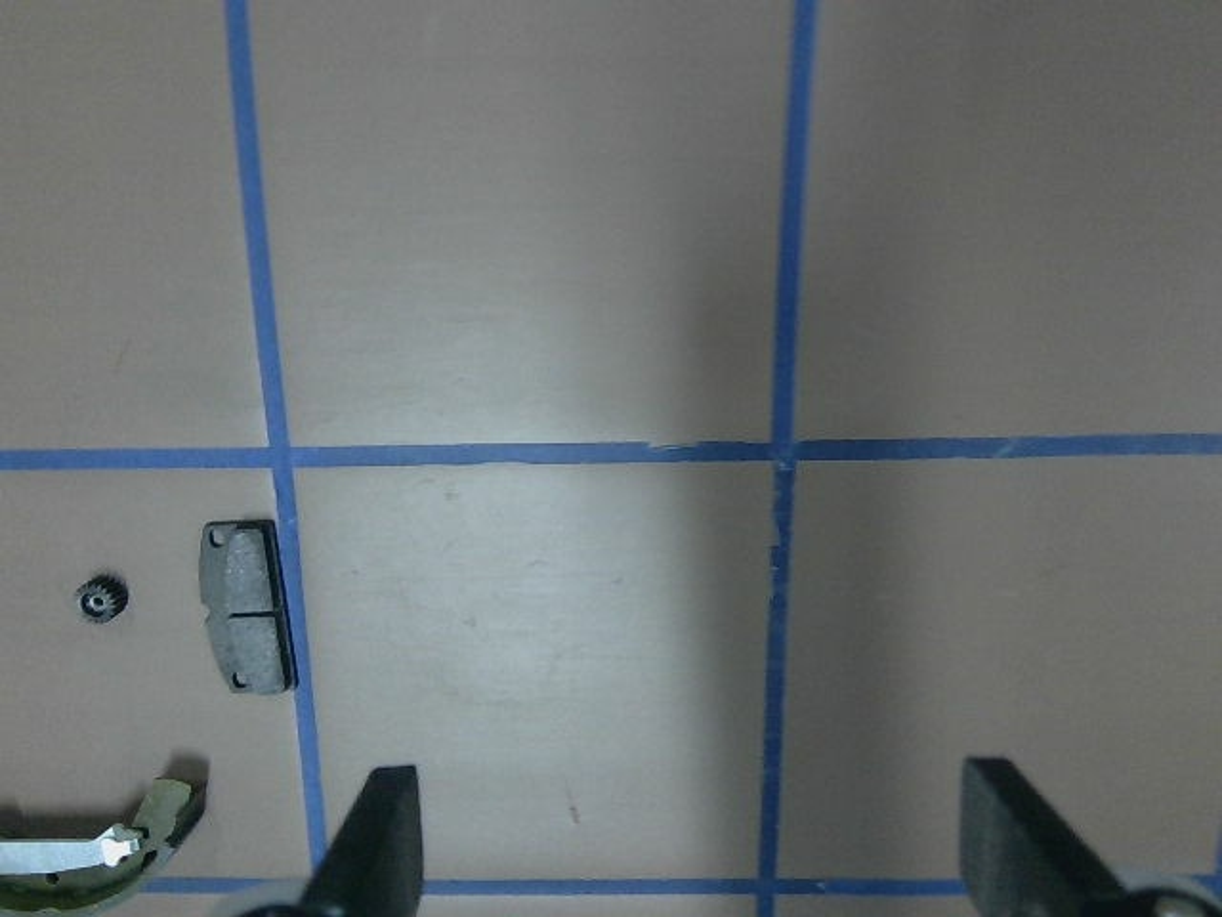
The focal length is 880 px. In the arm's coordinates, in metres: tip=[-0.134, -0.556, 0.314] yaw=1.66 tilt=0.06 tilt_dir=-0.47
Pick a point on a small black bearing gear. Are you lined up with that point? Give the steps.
Small black bearing gear: pixel (104, 597)
Going straight down, the gripper lands at: (659, 474)
Gap right in the image ≈ -0.305 m
Gap up in the image ≈ -0.064 m
Image right, in the arm's axes = (cos(yaw), sin(yaw)) = (cos(1.66), sin(1.66)) = (-0.089, 0.996)
Image up, in the arm's axes = (-sin(yaw), cos(yaw)) = (-0.996, -0.089)
Move = gap right · image right + gap up · image up = -0.305 · (-0.089, 0.996) + (-0.064) · (-0.996, -0.089) = (0.091, -0.298) m
New position = tip + move = (-0.134, -0.556) + (0.091, -0.298) = (-0.043, -0.854) m
Length of the move = √(0.091² + (-0.298)²) = 0.312 m
Lined up (within 0.02 m)? 0.312 ≥ 0.02, so no
